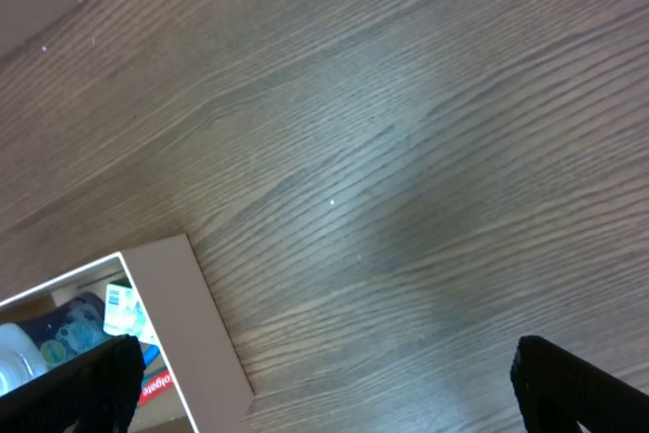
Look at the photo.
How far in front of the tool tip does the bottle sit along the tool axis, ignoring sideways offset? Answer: 18.5 cm
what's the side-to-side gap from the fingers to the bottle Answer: left by 25.3 cm
